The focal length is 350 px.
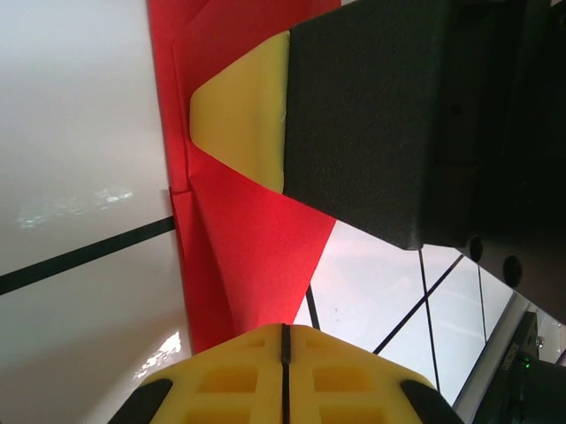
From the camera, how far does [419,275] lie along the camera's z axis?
0.21 m

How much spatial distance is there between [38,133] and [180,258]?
4.7cm

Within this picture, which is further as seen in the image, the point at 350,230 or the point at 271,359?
the point at 350,230

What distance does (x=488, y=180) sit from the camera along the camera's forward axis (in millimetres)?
76

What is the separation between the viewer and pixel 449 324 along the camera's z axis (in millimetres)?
250

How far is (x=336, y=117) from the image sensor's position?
2.83 inches

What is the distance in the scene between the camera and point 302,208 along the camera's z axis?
13.9 centimetres

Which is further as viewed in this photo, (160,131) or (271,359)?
(160,131)

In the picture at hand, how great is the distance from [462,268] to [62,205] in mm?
268

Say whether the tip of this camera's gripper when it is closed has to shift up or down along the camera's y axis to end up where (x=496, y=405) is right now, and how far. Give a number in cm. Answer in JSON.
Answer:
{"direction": "down", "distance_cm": 13.6}

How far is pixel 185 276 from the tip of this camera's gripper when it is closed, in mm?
35

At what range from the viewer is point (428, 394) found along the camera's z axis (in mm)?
59

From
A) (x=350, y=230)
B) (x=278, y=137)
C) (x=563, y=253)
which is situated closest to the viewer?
(x=563, y=253)

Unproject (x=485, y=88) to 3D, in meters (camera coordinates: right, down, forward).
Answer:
(0.040, -0.024, 0.067)

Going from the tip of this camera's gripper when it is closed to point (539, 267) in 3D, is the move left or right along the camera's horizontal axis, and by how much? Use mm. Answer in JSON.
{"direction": "right", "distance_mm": 45}

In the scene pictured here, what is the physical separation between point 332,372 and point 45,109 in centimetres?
8.6

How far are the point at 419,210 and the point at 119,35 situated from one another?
0.09 meters

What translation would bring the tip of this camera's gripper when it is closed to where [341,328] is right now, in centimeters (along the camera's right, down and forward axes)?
(2.6, 1.8, 6.6)

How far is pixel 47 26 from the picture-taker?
0.260ft

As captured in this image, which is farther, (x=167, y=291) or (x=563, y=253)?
(x=167, y=291)

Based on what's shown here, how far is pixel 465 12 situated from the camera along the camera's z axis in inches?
2.39

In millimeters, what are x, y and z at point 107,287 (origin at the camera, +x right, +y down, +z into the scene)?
(-45, 19, 89)

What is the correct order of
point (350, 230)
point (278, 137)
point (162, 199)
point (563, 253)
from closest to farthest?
1. point (563, 253)
2. point (278, 137)
3. point (162, 199)
4. point (350, 230)

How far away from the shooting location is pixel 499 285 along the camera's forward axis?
1.111ft

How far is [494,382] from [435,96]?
1.160ft

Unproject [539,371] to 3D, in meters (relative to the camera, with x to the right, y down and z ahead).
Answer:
(0.248, 0.151, 0.332)

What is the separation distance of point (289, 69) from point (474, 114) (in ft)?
0.13
